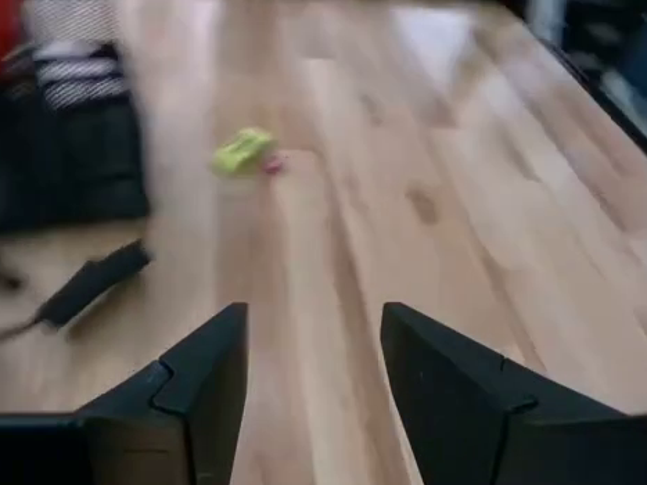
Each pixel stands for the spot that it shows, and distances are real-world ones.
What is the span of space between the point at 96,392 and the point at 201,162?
0.17 metres

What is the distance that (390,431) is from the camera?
0.23 m

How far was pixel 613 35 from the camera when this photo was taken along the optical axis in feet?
2.32

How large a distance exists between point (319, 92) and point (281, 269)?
0.669 ft

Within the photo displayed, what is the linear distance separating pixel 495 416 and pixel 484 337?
22.6cm

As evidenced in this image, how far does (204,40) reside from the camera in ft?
1.40

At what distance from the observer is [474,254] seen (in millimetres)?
318

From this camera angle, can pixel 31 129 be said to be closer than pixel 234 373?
No

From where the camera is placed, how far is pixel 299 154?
34.6 cm

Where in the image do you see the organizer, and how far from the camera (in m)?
[57,140], 0.285 m

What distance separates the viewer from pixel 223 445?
3.04 inches

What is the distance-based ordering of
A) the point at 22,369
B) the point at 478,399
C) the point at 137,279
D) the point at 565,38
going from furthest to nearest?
the point at 565,38
the point at 137,279
the point at 22,369
the point at 478,399

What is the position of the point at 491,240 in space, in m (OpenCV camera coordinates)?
(0.118, -0.001, 0.331)

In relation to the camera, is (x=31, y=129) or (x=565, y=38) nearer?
(x=31, y=129)

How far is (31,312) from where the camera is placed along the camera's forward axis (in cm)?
21.8

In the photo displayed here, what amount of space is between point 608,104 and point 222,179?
1.424 feet

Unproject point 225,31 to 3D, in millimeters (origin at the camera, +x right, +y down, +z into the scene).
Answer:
(-99, -212, 444)

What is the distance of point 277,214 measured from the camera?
0.988ft
